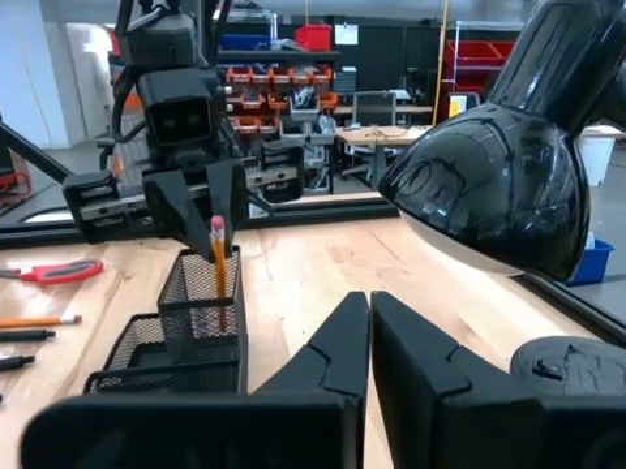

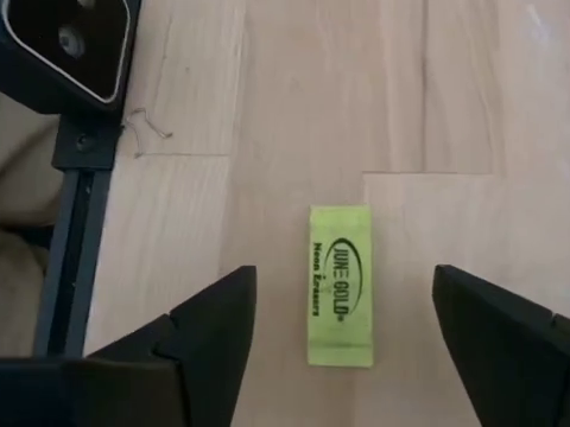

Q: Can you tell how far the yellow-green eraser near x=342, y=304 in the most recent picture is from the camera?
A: 4.5 inches
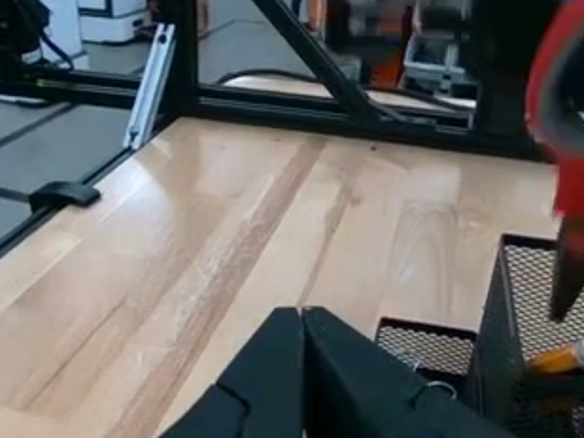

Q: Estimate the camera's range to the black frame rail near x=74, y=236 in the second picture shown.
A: 5.5 inches
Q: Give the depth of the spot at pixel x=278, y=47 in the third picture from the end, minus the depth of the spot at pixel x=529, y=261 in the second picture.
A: 81.8 inches
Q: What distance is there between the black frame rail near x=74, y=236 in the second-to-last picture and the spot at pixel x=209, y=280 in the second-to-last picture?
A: 2.1 inches
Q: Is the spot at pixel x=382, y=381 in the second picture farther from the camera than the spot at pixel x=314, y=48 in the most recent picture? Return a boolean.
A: false
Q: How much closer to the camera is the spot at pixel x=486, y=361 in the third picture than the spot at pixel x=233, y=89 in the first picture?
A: 74.1 inches
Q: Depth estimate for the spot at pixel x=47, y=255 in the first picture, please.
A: 24.2 inches
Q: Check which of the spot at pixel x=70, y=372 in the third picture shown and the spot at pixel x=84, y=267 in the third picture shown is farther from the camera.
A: the spot at pixel x=84, y=267 in the third picture shown
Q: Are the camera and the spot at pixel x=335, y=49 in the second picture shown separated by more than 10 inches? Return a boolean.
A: false
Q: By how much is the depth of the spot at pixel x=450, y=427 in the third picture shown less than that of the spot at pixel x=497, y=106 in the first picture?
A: 6.8 inches
